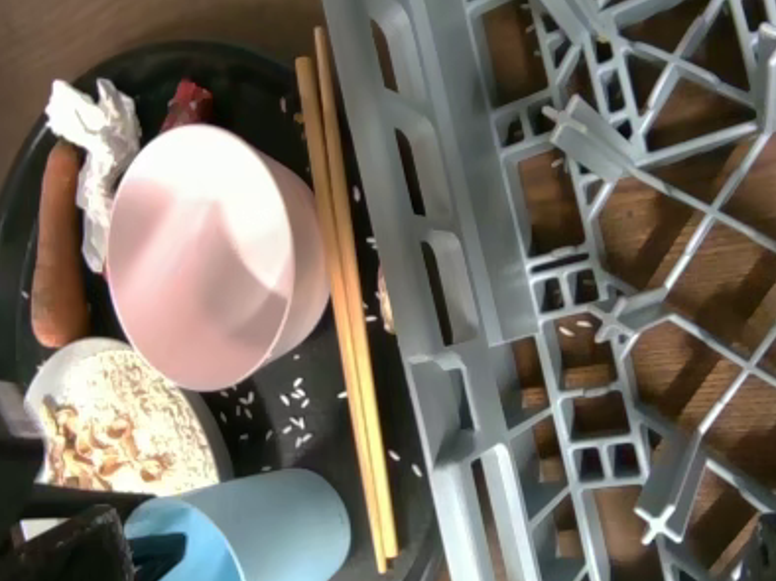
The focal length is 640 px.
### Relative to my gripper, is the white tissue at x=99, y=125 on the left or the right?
Left.

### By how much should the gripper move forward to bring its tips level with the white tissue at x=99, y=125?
Around 28.7 centimeters.

